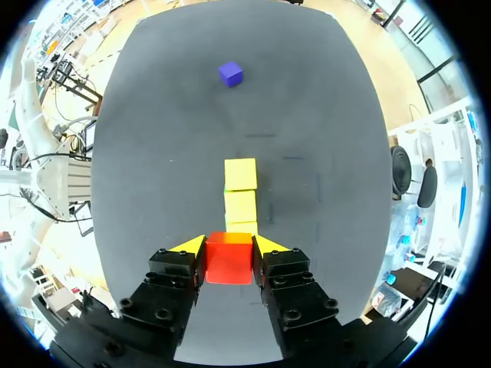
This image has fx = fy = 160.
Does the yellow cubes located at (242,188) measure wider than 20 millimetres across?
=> yep
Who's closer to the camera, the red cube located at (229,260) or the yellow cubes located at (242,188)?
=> That would be the red cube.
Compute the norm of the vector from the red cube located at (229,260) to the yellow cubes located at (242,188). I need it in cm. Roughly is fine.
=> It comes to 8 centimetres.
